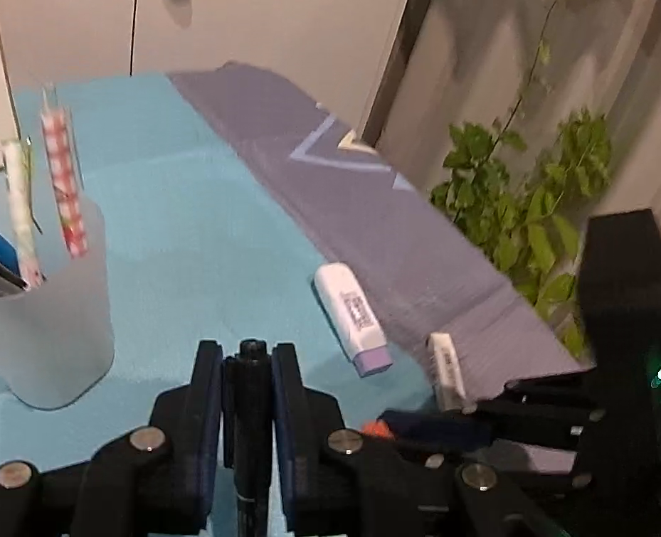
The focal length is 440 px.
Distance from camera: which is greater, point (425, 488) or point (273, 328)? Point (273, 328)
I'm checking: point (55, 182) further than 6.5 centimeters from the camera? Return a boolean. True
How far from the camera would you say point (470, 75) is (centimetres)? 80.8 centimeters
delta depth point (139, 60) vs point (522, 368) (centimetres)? 28.3 centimeters
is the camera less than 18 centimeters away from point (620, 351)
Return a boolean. True
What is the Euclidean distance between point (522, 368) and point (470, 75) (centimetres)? 70.2 centimeters
